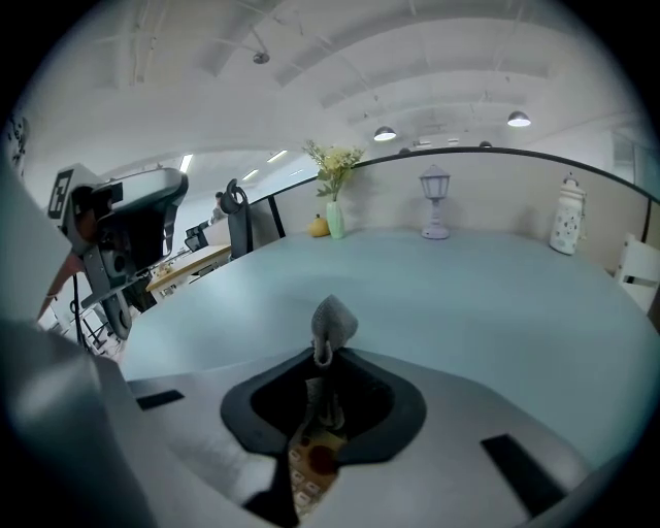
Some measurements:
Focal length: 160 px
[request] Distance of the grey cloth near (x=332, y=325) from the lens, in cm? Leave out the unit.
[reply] 9.9
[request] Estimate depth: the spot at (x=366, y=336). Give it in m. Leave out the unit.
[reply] 0.162
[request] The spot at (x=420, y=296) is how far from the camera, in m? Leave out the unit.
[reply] 0.198
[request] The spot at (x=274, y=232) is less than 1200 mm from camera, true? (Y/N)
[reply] Y
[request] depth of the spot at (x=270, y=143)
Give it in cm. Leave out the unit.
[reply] 228.8
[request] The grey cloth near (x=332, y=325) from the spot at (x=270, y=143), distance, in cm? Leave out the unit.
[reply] 337.7
